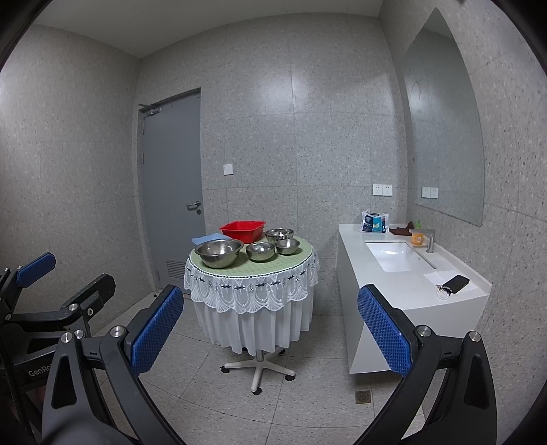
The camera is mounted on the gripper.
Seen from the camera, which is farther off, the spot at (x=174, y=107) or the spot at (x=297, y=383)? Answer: The spot at (x=174, y=107)
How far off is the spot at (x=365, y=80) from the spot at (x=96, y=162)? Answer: About 2.48 m
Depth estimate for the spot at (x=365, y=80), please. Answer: About 1.22 m
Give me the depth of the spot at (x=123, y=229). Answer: About 1.86 m
